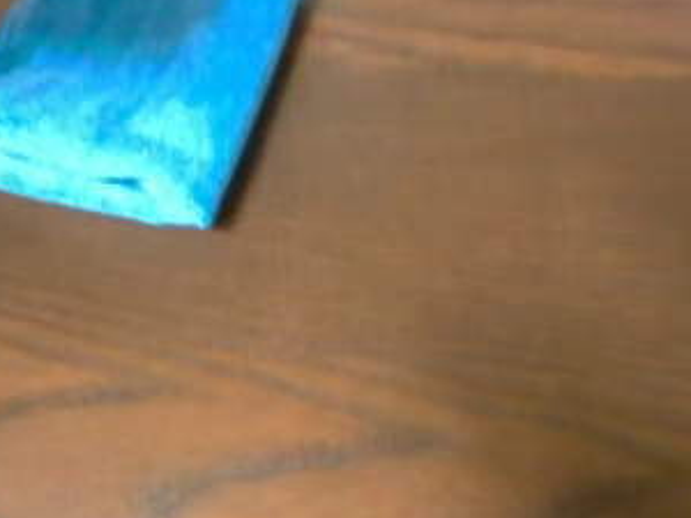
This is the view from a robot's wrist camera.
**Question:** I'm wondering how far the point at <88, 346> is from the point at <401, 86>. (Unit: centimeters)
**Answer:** 18.5

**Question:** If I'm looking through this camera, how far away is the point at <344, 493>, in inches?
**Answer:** 10.5

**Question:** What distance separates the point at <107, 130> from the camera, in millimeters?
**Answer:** 322

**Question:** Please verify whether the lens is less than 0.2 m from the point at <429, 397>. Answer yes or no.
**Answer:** no

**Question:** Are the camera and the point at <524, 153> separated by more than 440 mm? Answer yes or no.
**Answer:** no

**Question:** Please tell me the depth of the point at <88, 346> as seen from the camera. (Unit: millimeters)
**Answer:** 311

